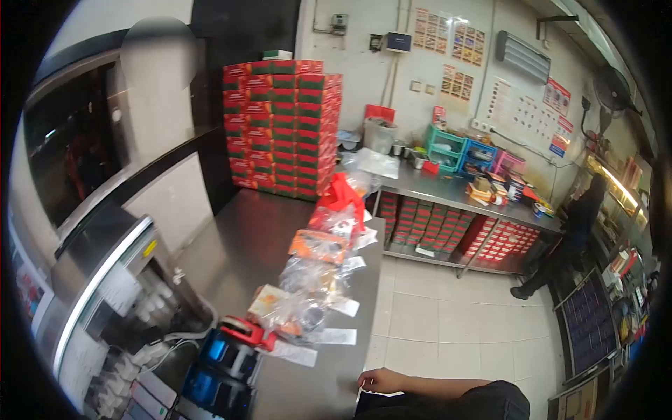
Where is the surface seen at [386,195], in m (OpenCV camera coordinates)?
(0.335, -0.081, 1.490)

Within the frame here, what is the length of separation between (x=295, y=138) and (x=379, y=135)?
836mm

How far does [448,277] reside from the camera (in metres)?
1.672

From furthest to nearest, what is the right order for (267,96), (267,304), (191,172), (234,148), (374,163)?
1. (374,163)
2. (234,148)
3. (267,96)
4. (191,172)
5. (267,304)

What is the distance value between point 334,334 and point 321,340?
0.045m

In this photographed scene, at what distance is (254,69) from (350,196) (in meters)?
0.701

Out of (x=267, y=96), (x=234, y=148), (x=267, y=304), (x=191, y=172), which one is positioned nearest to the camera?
(x=267, y=304)

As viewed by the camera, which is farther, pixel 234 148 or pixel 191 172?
pixel 234 148

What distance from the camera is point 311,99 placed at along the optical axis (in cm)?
78.9

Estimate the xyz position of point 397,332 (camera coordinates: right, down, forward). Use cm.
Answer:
(43.0, 91.3, 133.3)

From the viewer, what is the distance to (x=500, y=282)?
5.286ft

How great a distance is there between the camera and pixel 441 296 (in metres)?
1.550

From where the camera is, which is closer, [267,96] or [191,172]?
[191,172]

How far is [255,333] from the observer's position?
1.610ft

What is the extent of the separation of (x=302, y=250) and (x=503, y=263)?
2019 millimetres

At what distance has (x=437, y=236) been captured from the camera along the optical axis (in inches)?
64.74

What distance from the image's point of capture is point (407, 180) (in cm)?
151.8

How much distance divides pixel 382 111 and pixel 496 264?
5.812 feet

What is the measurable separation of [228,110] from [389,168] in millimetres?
1063

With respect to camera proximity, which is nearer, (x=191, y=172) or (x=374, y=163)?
(x=191, y=172)

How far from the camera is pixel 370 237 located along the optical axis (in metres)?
0.927

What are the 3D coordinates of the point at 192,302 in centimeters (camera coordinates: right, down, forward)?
(-39.6, 25.9, 43.9)

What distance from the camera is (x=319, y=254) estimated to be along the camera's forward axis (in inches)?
25.59
